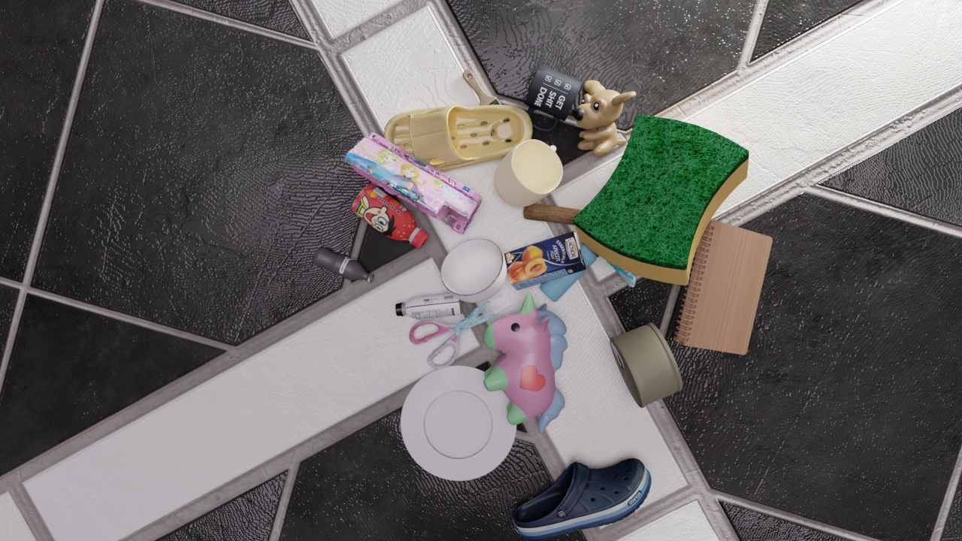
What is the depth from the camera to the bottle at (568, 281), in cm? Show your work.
Opposite edges: (591, 250), (546, 295)
True size across the line of sight ≈ 11.2 cm
Size in pixels = sqrt((591 - 546)^2 + (295 - 250)^2) = 64 px
Focal length ≈ 690 px
Distance = focal length * true size / size in pixels = 690 * 11.2 / 64 = 120.7 cm
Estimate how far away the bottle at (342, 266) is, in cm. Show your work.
Opposite edges: (314, 253), (371, 279)
True size across the line of sight ≈ 11.2 cm
Size in pixels = sqrt((371 - 314)^2 + (279 - 253)^2) = 63 px
Distance = focal length * true size / size in pixels = 690 * 11.2 / 63 = 122.7 cm
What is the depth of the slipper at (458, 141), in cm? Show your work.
Opposite edges: (383, 136), (530, 117)
True size across the line of sight ≈ 25.4 cm
Size in pixels = sqrt((530 - 383)^2 + (136 - 117)^2) = 148 px
Distance = focal length * true size / size in pixels = 690 * 25.4 / 148 = 118.4 cm
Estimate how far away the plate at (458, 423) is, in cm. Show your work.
Opposite edges: (399, 427), (516, 428)
True size across the line of sight ≈ 21.0 cm
Size in pixels = sqrt((516 - 399)^2 + (428 - 427)^2) = 117 px
Distance = focal length * true size / size in pixels = 690 * 21.0 / 117 = 123.8 cm
